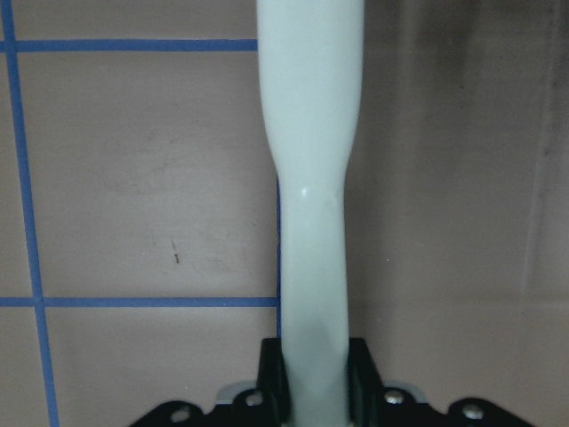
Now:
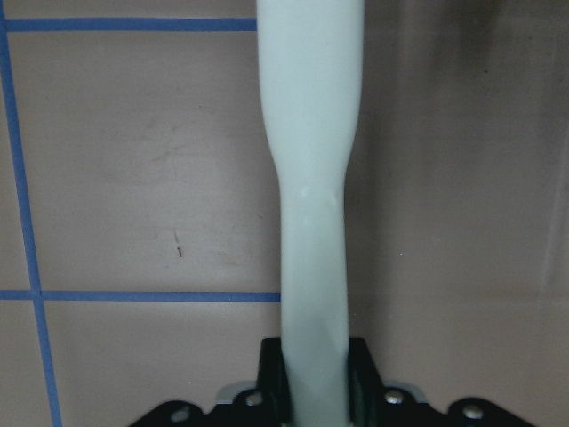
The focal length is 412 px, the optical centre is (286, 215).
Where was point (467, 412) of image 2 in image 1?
on the gripper
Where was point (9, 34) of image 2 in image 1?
[18, 54]
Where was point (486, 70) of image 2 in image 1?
[462, 86]
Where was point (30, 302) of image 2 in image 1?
[32, 308]
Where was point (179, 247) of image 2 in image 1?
[176, 254]
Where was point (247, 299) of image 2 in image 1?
[242, 304]
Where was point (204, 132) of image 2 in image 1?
[201, 144]
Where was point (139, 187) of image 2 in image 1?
[138, 196]
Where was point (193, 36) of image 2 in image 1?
[190, 56]
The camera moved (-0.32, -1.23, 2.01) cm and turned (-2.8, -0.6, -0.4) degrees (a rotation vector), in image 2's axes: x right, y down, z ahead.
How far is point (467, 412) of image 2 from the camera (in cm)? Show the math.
Match in image 1: it moves with the camera, so can't triangulate
Estimated depth ≈ 10.5 cm
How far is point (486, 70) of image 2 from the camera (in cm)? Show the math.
Match in image 1: (462, 86)
Lens distortion: small
Corrected for the turn = (462, 86) rotated by (2.8, 0.6, 0.4) degrees = (471, 64)
Disparity in x = 471 - 486 = -15 px
Pixels from centre = 471 - 286 = 185 px
Depth = (focal length * move right - pixels from centre * move ahead) / disparity = (412 * (-0.32) - 185 * 2.01) / (-15) = (-131.84 - 371.85) / (-15) = -503.69 / (-15) = 33.6 cm
